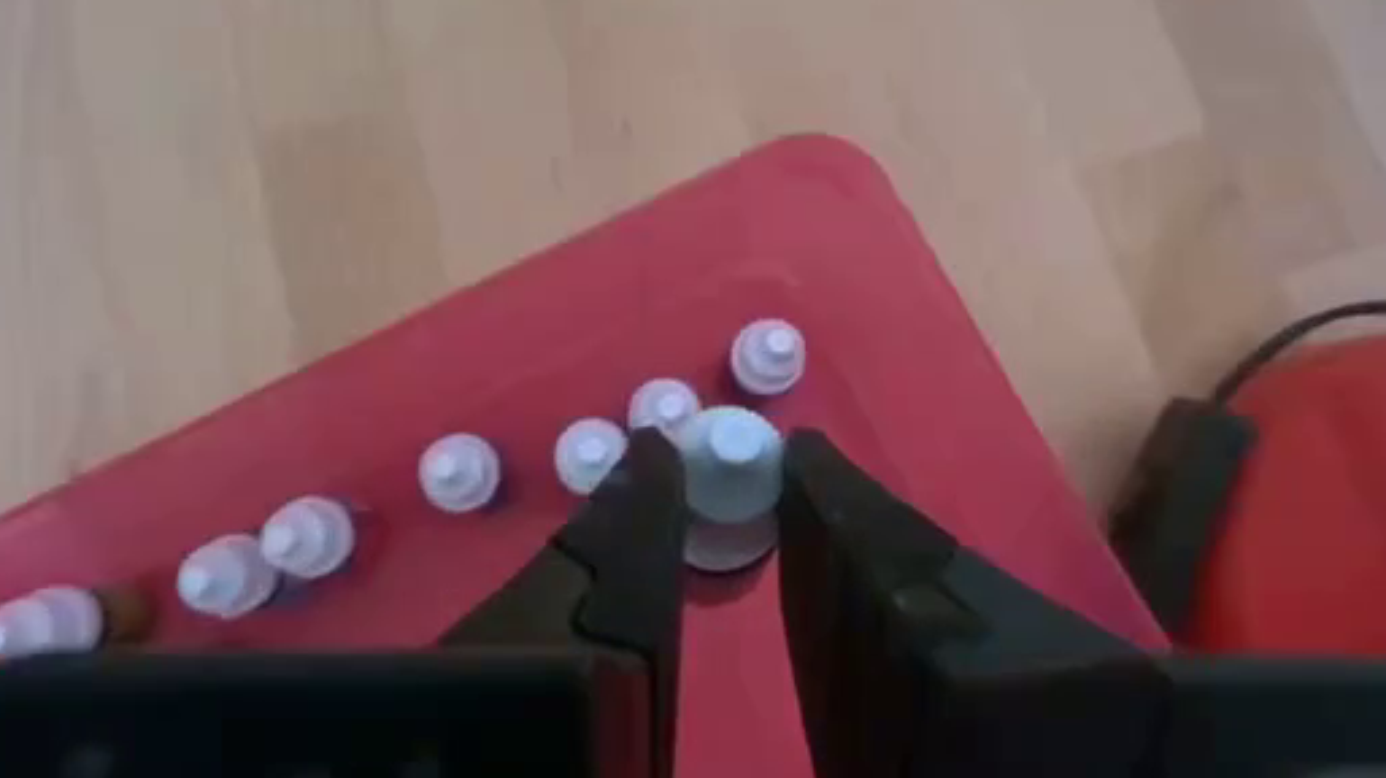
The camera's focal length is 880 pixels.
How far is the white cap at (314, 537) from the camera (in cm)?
18.5
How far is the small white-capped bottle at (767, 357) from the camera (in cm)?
21.1
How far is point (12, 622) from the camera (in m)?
0.180
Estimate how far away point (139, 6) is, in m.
0.265
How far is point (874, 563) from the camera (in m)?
0.070
